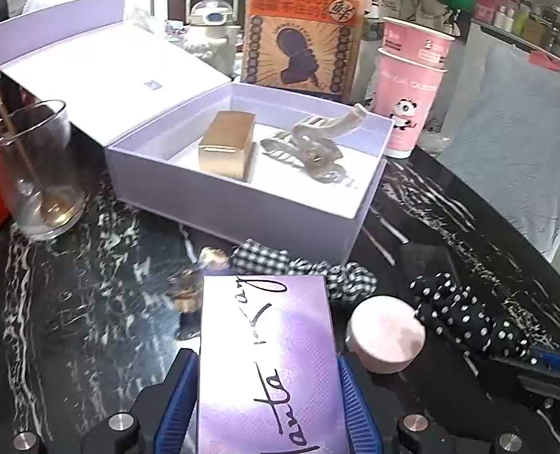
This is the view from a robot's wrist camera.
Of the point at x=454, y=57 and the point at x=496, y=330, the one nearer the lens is the point at x=496, y=330.
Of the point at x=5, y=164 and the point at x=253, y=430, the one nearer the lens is the point at x=253, y=430.
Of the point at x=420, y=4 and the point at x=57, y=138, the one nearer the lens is the point at x=57, y=138.
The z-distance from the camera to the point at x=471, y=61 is one hundred forty centimetres.
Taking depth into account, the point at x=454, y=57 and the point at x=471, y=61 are fifty-two centimetres apart.
